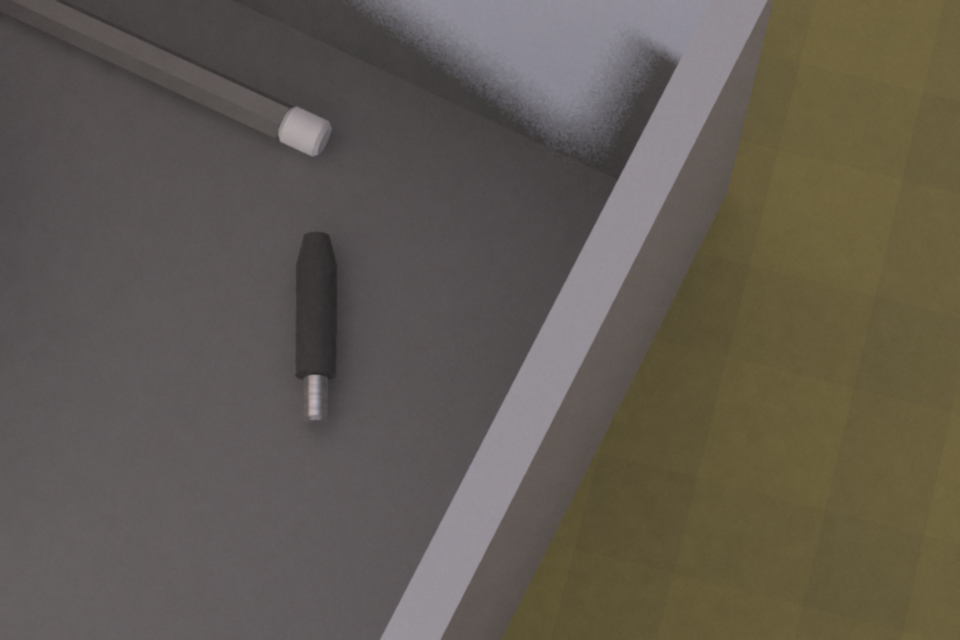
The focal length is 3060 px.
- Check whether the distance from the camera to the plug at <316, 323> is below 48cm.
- no
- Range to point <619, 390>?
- about 67.6cm
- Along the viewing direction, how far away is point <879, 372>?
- about 69.8cm
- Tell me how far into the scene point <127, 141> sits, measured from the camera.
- about 71.1cm
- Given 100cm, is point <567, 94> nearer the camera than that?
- yes
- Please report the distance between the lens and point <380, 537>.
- about 68.2cm
